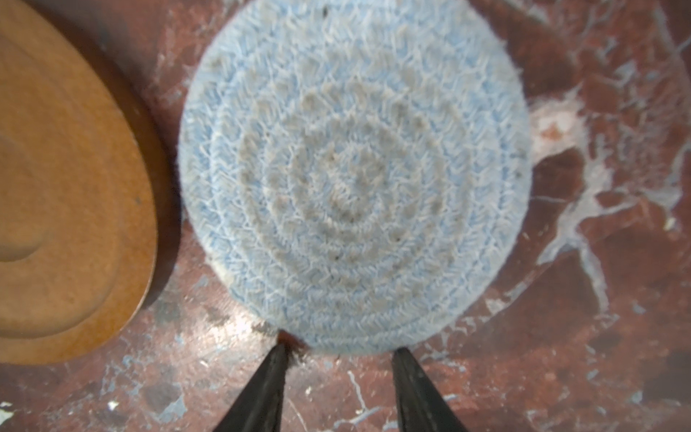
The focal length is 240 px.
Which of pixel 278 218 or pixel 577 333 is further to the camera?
pixel 577 333

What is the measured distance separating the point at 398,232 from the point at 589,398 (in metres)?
0.11

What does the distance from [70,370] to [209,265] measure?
0.08 meters

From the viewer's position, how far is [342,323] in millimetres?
88

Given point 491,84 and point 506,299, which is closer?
point 491,84

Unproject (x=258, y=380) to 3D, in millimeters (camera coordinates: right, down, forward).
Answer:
(-27, 47, 73)

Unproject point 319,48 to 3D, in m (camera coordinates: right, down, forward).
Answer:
(-0.007, -0.042, 0.065)

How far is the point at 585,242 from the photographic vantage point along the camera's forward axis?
0.09 meters

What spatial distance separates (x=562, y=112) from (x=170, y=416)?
7.07 inches

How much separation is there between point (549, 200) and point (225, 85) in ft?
0.34

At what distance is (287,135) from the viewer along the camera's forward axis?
0.230 feet

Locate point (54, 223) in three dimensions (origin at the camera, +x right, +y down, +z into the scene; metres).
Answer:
(-0.088, 0.002, 0.071)

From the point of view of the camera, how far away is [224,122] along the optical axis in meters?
0.07

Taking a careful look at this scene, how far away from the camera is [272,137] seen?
0.07 m

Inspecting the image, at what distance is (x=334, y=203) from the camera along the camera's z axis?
75mm

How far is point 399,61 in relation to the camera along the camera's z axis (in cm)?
6.6

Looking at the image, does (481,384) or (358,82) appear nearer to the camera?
(358,82)

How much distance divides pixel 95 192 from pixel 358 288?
83 millimetres

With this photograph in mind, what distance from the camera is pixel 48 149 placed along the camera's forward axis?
6.6 cm

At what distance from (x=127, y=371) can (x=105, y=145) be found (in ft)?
0.28

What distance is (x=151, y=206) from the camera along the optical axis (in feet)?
0.23
